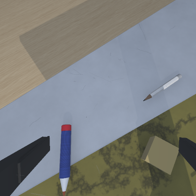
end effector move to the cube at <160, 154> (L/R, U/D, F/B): 6.5 centimetres to the right; 5.2 centimetres down; 7.8 centimetres forward
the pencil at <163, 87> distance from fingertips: 18.5 centimetres
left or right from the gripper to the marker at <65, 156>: left
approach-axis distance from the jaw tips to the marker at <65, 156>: 9.6 centimetres
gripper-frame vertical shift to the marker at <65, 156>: 6.5 centimetres down
